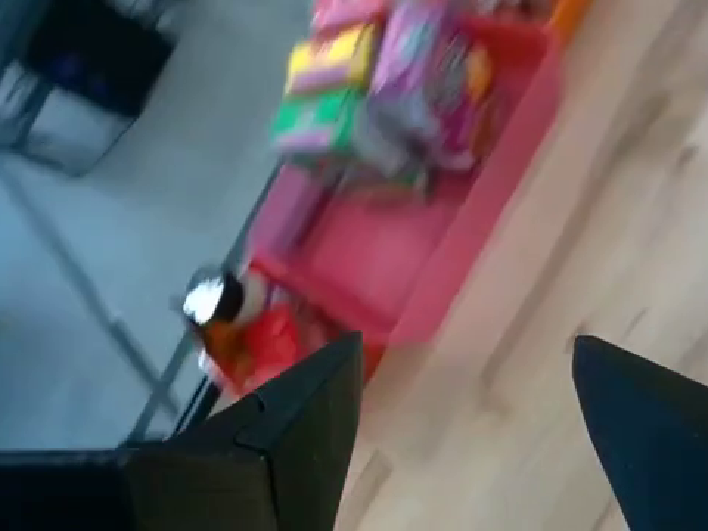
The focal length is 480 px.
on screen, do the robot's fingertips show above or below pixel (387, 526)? Above
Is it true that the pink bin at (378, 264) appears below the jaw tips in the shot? No
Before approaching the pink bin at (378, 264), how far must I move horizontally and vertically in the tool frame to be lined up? 2.1 in left, 3.5 in down
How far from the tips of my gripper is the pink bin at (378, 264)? About 13.0 in
